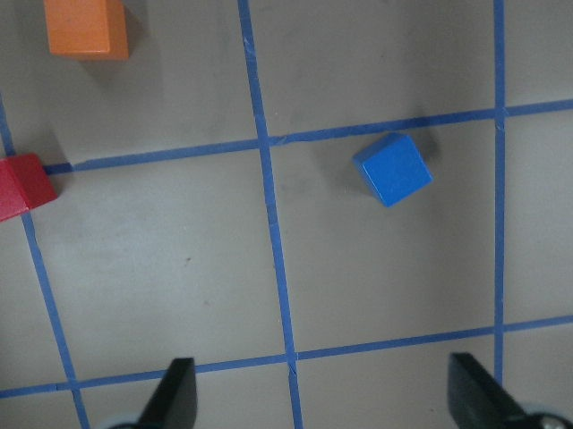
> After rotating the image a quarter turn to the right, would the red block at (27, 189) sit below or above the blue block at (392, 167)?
above
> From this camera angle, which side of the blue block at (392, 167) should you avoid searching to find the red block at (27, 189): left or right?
right
